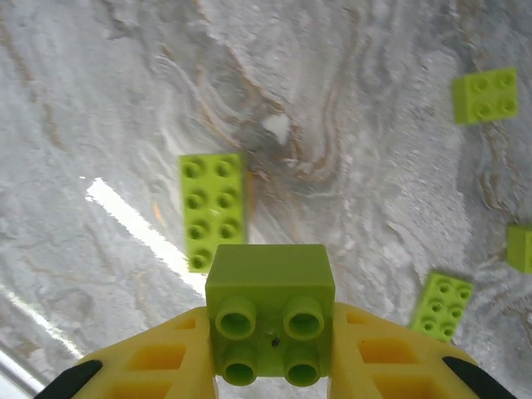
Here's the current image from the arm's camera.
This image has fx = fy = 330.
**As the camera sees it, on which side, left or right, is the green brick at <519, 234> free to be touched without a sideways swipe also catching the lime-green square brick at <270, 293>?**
right

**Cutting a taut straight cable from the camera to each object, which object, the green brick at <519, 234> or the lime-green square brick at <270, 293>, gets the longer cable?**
the green brick

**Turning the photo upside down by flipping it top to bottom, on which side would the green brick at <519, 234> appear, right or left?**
right

